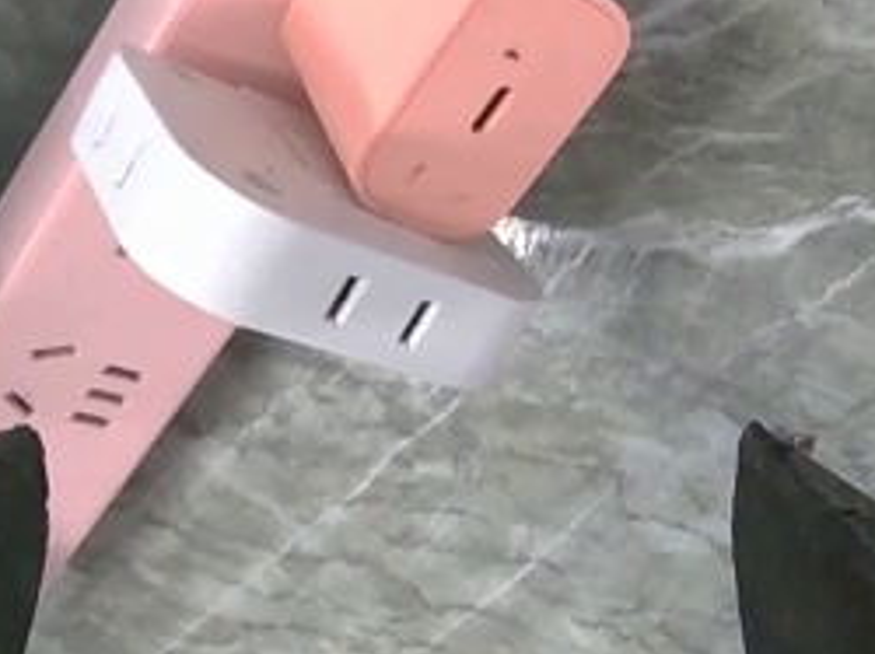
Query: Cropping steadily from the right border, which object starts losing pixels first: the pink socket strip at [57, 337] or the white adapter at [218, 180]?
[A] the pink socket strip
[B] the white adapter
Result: [B]
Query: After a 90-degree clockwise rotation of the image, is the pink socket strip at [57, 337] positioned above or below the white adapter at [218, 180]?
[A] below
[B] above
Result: [B]
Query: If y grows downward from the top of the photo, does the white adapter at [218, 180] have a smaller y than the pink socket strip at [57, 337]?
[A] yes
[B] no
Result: [A]
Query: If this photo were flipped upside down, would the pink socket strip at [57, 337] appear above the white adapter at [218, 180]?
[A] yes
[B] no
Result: [A]
